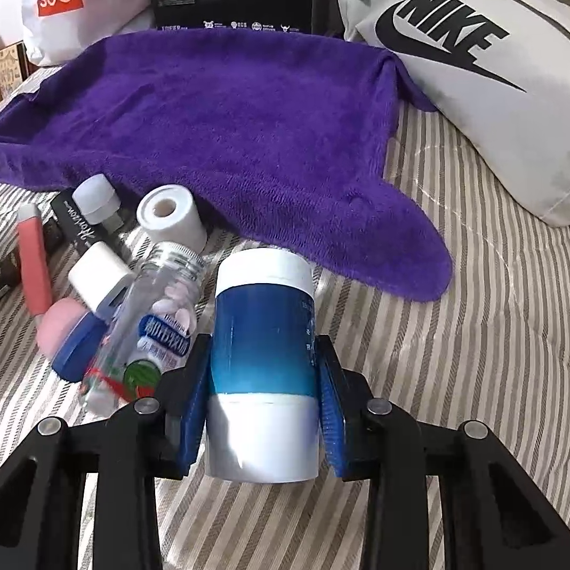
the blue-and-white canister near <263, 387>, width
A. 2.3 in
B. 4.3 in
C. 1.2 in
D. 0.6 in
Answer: C
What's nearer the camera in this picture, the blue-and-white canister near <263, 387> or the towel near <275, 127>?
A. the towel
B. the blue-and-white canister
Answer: B
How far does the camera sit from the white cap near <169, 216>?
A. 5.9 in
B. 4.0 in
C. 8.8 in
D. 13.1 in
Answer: A
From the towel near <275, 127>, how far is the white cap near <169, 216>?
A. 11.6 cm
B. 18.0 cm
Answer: A
